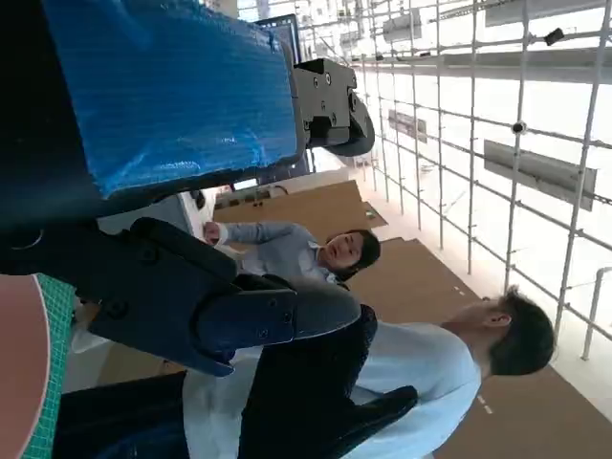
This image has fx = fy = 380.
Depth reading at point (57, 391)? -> Roughly 43.3 cm
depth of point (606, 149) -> Roughly 239.4 cm
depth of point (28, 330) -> Roughly 28.6 cm
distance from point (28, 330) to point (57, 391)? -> Roughly 19.9 cm
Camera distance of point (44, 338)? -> Roughly 29.0 cm
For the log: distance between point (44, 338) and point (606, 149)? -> Roughly 307.1 cm
